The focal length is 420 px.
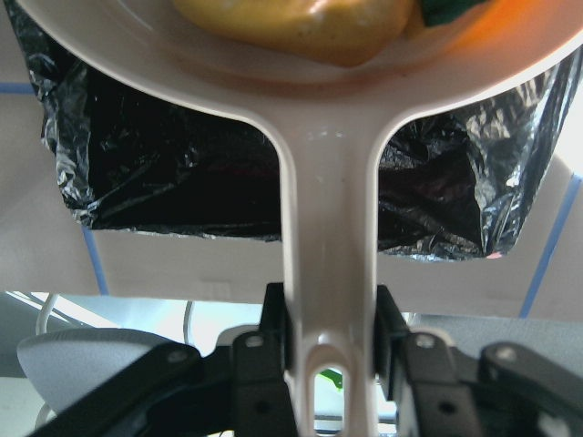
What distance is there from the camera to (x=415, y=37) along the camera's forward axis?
14.3 cm

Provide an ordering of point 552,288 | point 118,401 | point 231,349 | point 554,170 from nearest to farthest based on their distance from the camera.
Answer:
point 118,401 → point 231,349 → point 554,170 → point 552,288

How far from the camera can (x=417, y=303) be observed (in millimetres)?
469

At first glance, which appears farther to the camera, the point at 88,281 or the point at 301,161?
the point at 88,281

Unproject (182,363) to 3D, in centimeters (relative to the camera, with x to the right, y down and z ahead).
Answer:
(-2.5, 3.2, 9.2)

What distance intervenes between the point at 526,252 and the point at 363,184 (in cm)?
38.2

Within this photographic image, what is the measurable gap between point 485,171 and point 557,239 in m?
0.22

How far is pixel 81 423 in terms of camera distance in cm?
7.5

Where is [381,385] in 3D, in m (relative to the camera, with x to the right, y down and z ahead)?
(0.025, 0.049, 0.122)

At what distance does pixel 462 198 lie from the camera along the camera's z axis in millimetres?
278

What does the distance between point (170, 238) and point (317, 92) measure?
0.35 metres

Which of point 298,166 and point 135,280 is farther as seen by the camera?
point 135,280

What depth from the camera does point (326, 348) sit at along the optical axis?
0.13 metres

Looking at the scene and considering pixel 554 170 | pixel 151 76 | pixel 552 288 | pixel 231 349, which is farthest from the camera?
pixel 552 288

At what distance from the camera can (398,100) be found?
0.421ft

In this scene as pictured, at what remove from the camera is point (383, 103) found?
0.13 m

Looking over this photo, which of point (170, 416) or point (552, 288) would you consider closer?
point (170, 416)

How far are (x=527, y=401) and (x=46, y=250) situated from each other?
1.632 ft

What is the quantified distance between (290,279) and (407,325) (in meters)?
0.04

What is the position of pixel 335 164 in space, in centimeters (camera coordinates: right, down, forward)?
(1.2, -1.6, 12.4)

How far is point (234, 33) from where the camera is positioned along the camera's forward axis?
139 mm

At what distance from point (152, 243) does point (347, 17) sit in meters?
0.37

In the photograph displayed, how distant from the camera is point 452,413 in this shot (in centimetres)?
7.6
